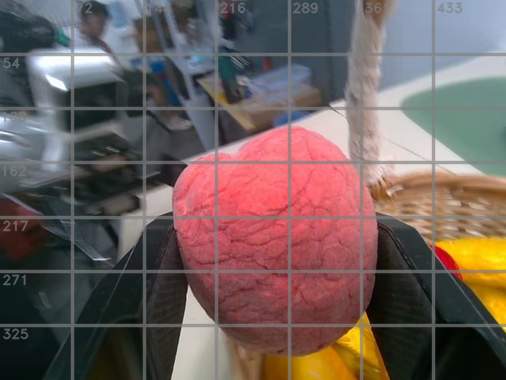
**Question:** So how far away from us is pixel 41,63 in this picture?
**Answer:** about 18.1 cm

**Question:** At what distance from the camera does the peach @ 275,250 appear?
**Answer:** about 6.5 cm

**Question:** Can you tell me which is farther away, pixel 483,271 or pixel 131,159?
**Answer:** pixel 131,159

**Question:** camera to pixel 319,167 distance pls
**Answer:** about 7.2 cm

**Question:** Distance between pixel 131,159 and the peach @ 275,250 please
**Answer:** about 19.7 cm

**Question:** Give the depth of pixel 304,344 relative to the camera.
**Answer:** about 7.2 cm

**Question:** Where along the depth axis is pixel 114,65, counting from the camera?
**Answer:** about 19.9 cm

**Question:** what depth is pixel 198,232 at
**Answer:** about 7.2 cm

